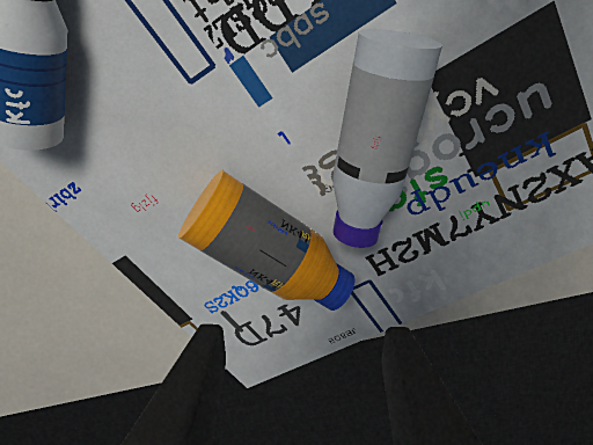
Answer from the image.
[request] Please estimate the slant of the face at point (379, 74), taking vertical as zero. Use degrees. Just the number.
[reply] 61
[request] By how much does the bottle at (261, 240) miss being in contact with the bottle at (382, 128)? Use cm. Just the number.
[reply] 0.8
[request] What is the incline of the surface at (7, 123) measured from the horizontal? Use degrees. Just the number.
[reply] 9
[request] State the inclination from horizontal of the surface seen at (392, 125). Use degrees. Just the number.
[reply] 4
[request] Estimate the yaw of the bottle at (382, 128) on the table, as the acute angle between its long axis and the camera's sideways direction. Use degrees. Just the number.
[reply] 83
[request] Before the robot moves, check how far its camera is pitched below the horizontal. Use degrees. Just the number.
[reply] 57
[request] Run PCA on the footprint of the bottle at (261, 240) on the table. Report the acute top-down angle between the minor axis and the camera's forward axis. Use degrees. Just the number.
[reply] 38
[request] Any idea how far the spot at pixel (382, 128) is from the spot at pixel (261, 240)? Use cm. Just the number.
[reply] 9.5
